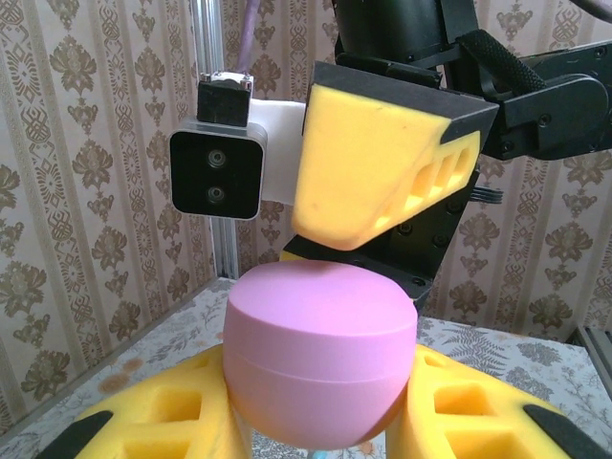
> Between the surface at <100, 137> and the surface at <368, 220>, which is at greater depth?
(A) the surface at <368, 220>
(B) the surface at <100, 137>
(B)
> Say which is nearer to the lens: the surface at <298, 18> or the surface at <274, 185>.
(A) the surface at <274, 185>
(B) the surface at <298, 18>
(A)
> Please report the distance between the lens and the surface at <389, 402>.
(A) 4.2 centimetres
(B) 6.4 centimetres
(C) 2.7 centimetres
(D) 9.7 centimetres
(B)
> Please report how much more distance separates the camera from the surface at <113, 213> than from the surface at <318, 96>.
(A) 51.0 centimetres
(B) 30.0 centimetres
(A)
> How much is the distance from the surface at <318, 96> to the surface at <389, 402>?
(A) 3.2 centimetres
(B) 4.6 centimetres
(C) 2.2 centimetres
(D) 6.6 centimetres
(D)
> What's the as-the-crow-flies distance from the surface at <274, 185> to the surface at <100, 137>?
(A) 12.8 centimetres
(B) 25.0 centimetres
(C) 49.1 centimetres
(C)
